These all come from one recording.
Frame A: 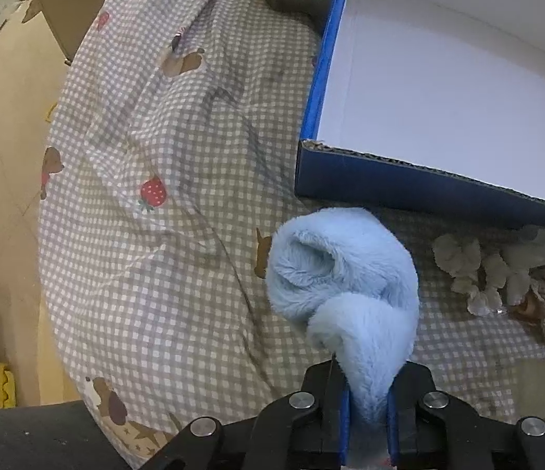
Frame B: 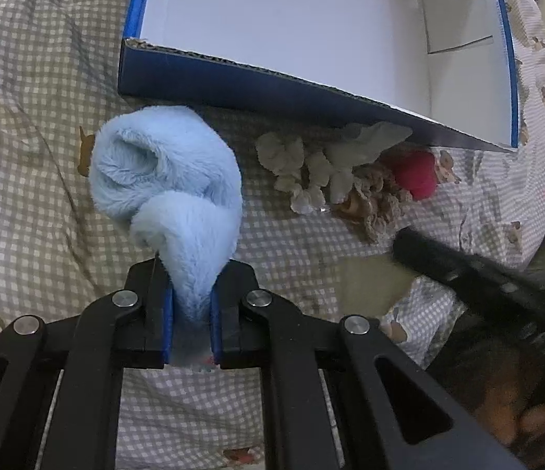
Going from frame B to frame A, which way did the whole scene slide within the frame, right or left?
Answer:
right
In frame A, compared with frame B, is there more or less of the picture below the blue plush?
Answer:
less
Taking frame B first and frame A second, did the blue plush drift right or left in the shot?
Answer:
right
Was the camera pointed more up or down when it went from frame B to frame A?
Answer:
up
